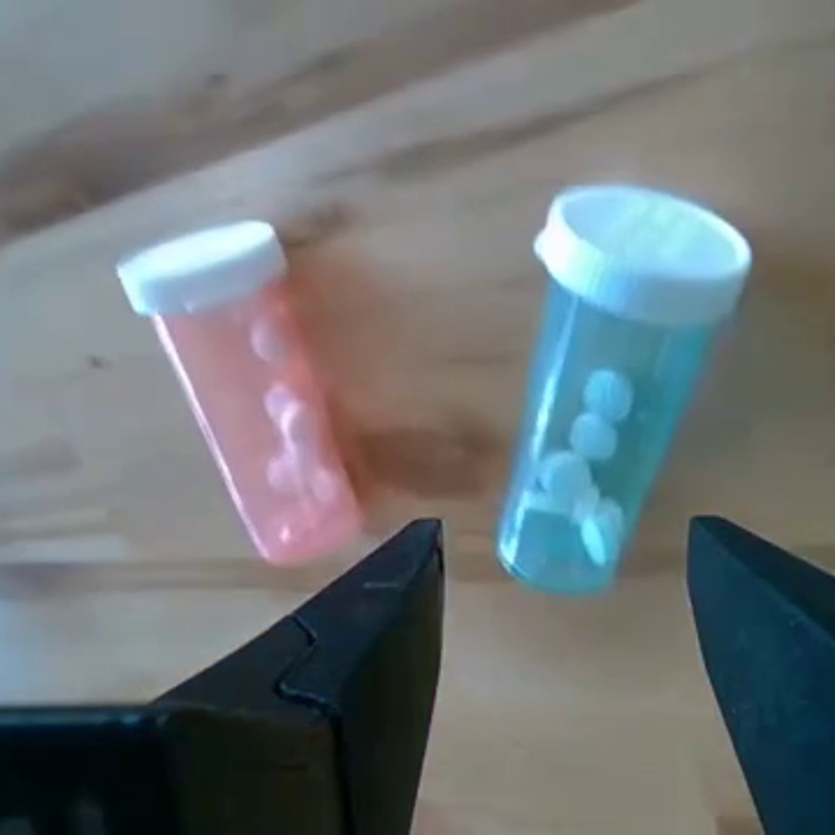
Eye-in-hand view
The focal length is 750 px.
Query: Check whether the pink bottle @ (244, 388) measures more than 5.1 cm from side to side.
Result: No
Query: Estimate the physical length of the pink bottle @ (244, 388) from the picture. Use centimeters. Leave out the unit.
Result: 6.8
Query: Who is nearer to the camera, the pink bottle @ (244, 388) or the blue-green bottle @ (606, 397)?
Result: blue-green bottle
